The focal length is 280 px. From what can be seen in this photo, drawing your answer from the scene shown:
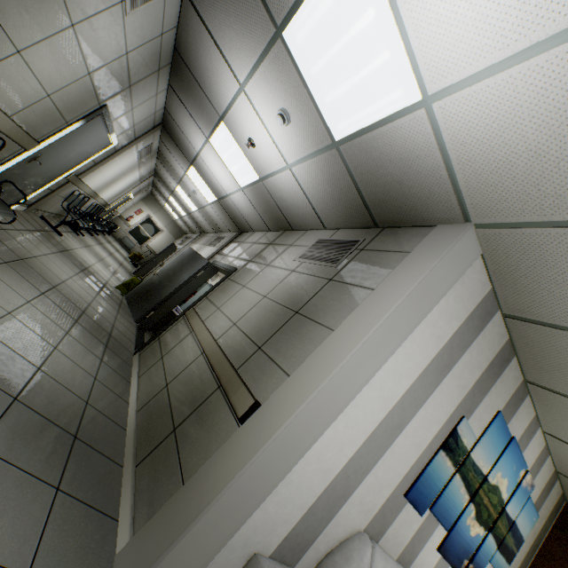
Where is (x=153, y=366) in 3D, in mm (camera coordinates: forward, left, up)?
(3787, 1746, -1095)

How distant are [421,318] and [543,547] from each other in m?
4.77

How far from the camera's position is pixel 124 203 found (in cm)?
1352

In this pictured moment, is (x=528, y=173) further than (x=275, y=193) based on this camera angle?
No

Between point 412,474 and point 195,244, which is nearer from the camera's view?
point 412,474

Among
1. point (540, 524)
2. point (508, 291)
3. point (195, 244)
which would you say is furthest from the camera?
point (195, 244)

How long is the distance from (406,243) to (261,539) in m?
2.50

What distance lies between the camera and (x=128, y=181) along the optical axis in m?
9.62

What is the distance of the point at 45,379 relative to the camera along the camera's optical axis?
2.38 meters

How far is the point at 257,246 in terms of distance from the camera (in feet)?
18.1

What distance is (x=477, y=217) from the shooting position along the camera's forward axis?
7.11 feet

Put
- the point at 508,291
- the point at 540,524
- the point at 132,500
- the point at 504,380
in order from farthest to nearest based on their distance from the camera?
the point at 540,524, the point at 504,380, the point at 508,291, the point at 132,500

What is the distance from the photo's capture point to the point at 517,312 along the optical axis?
2492 mm

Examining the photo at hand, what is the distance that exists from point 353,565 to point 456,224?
2675 mm

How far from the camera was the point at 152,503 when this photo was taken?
190 centimetres

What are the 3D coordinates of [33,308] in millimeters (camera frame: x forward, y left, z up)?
(3076, 2716, -264)

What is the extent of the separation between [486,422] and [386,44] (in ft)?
11.1

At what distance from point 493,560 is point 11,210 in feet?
22.9

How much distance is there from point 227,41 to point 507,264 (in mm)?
3373

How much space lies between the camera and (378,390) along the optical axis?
6.88 feet

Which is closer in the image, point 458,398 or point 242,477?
point 242,477

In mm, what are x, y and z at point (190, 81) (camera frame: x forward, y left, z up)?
(4059, 1338, 2898)

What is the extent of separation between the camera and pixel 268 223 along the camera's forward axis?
5.59m
